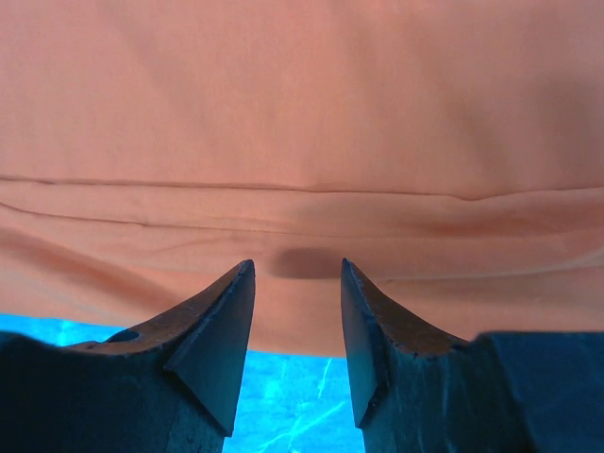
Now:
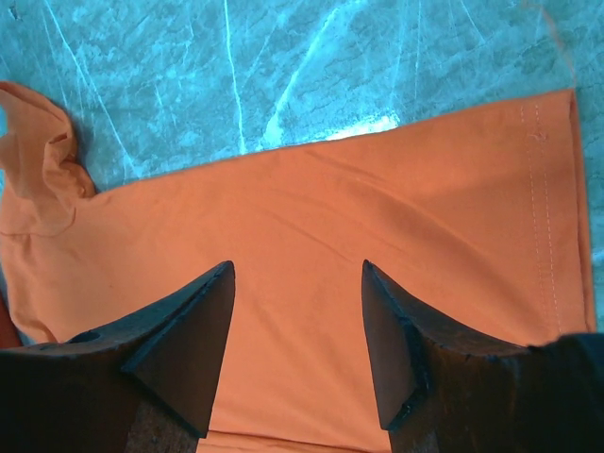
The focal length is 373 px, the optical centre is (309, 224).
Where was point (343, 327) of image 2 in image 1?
[425, 67]
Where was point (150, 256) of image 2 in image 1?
out of view
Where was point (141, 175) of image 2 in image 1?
out of view
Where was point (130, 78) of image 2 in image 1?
out of view
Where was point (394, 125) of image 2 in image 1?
out of view
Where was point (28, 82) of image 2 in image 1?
out of view
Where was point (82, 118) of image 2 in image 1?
out of view
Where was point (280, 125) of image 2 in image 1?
out of view
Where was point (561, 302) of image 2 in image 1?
out of view
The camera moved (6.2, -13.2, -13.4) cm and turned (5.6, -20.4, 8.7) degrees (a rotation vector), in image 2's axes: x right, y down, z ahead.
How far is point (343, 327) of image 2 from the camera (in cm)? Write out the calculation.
Same point in image 1: (425, 67)
Lens distortion: small
Corrected for the turn = (425, 67) rotated by (-5.6, 20.4, -8.7) degrees = (558, 55)
Parallax in y = 55 - 327 = -272 px
Pixels from centre = 55 - 224 = -169 px
Depth = (focal length * move down - pixels from centre * move ahead) / parallax = (373 * (-13.2) - (-169) * (-13.4)) / (-272) = (-4923.6 - 2264.6) / (-272) = -7188.2 / (-272) = 26.4 cm
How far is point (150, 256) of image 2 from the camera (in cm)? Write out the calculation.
Same point in image 1: out of view, so can't triangulate
Depth ~ 34.2 cm
